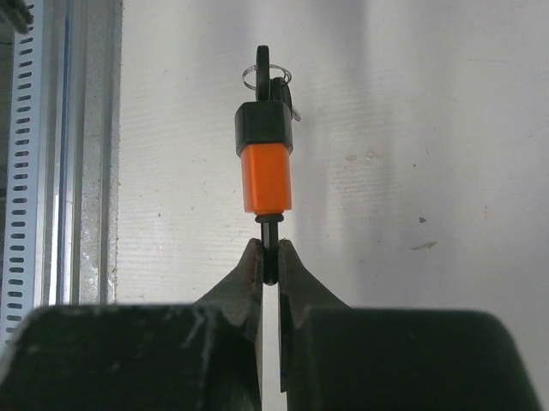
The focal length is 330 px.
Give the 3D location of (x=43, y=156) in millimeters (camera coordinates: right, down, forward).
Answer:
(-212, -47, 302)

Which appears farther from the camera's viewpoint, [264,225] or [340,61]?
[340,61]

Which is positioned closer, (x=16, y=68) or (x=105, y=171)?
(x=105, y=171)

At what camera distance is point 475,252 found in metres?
0.20

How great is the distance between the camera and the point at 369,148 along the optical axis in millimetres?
222

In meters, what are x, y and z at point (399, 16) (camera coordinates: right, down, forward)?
(0.083, -0.128, 0.222)

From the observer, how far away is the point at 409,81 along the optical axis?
21.7 centimetres

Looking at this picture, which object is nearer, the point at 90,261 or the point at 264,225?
the point at 264,225

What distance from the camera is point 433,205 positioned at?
209 mm

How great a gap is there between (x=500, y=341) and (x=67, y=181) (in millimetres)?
336

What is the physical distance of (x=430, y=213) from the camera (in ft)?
0.69

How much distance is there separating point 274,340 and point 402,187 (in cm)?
13.6

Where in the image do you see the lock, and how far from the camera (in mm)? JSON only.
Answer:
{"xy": [264, 175], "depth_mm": 124}

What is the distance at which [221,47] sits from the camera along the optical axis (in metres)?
0.26

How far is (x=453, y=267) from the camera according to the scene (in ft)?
0.67

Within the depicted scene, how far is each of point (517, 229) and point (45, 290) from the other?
36.4 cm

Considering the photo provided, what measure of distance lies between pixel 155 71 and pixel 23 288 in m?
0.23

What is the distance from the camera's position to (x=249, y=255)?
0.396 ft
